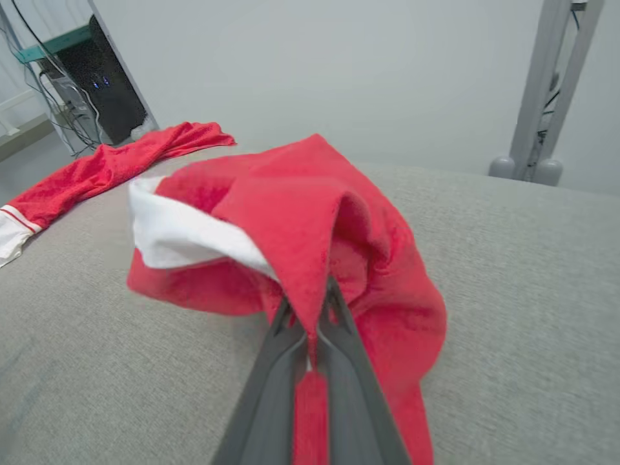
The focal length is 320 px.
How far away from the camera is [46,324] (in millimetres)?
281

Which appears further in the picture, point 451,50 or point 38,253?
point 451,50

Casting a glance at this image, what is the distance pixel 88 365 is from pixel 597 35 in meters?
0.650

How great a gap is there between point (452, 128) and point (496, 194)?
292 mm

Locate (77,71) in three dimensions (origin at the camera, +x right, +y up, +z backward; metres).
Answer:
(-0.995, 0.688, -1.327)

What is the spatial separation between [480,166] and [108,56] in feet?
5.078

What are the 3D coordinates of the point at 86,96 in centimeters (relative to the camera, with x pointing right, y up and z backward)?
(-98.2, 59.8, -137.5)

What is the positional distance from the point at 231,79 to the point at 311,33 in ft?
0.769

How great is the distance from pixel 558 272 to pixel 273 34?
0.588 meters

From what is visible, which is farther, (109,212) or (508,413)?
(109,212)

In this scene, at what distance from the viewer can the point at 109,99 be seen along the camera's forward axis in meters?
1.460

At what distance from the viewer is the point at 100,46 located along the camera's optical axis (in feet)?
4.326

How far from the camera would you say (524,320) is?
20.3 centimetres

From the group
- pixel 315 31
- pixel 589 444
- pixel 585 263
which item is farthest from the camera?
pixel 315 31

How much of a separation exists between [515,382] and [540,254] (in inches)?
4.24

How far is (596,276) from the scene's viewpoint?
21.8 centimetres

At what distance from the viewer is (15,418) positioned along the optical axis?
22.4 centimetres

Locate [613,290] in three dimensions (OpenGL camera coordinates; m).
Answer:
(0.202, -0.039, -0.208)

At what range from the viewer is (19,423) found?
22.0cm

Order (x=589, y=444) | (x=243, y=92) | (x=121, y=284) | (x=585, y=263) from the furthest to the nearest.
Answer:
(x=243, y=92), (x=121, y=284), (x=585, y=263), (x=589, y=444)

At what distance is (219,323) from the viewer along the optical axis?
23.7 centimetres

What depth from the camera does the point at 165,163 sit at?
49.7 centimetres

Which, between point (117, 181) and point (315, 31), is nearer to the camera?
point (117, 181)
